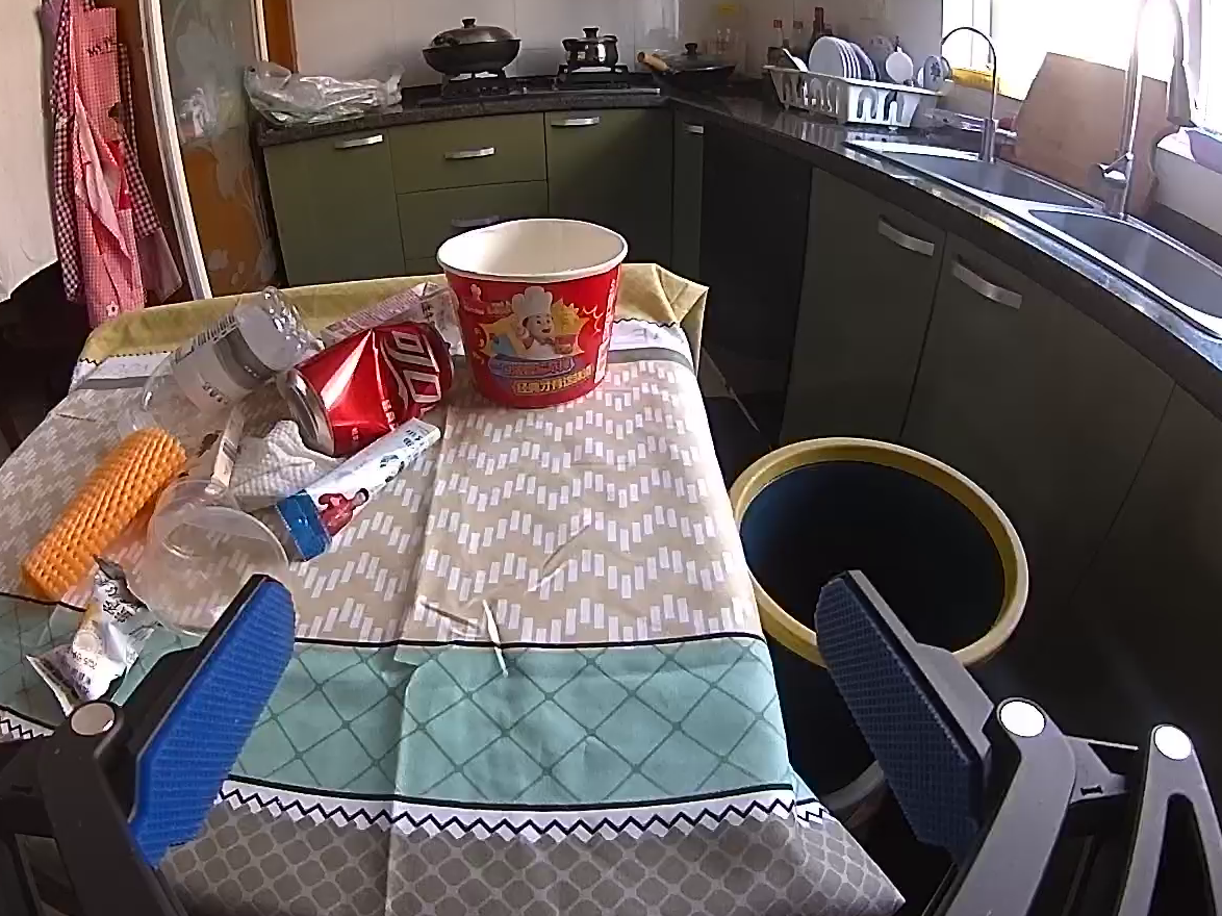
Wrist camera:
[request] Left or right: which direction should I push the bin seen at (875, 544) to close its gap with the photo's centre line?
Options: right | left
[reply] left
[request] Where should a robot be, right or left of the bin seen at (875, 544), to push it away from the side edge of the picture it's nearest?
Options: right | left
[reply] right
